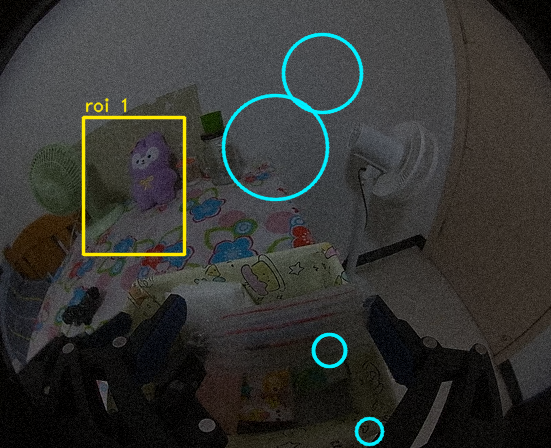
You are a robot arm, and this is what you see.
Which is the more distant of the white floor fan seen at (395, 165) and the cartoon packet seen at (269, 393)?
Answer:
the white floor fan
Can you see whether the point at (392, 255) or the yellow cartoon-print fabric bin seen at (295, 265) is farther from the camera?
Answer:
the point at (392, 255)
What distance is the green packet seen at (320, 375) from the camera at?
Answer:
approx. 13.2cm
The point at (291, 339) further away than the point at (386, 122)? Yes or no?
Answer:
no
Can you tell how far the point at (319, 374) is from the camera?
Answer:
approx. 13.3cm
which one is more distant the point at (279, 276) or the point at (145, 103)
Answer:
the point at (145, 103)
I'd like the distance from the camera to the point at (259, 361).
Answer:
approx. 10.5cm
